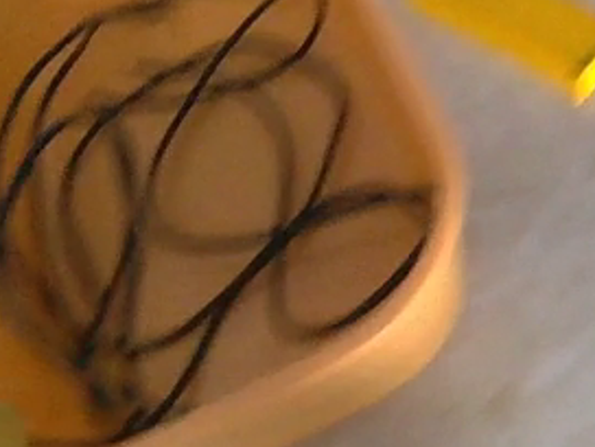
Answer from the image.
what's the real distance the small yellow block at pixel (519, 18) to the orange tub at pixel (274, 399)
About 170 millimetres.
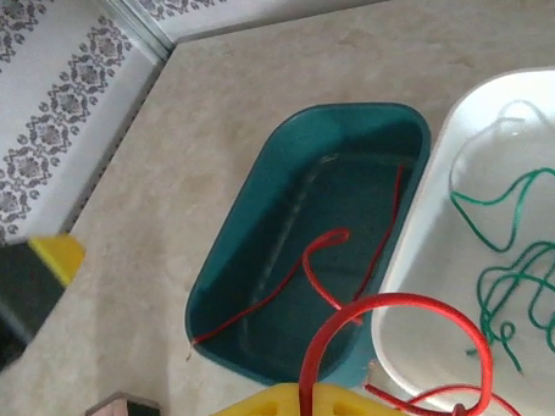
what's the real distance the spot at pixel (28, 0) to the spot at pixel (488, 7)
About 619 millimetres.
